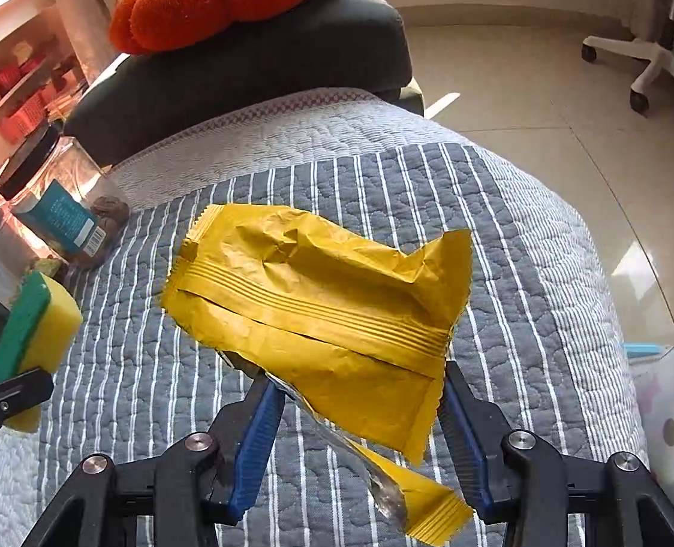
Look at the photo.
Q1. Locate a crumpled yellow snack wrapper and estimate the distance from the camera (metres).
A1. <322, 305>, 0.103 meters

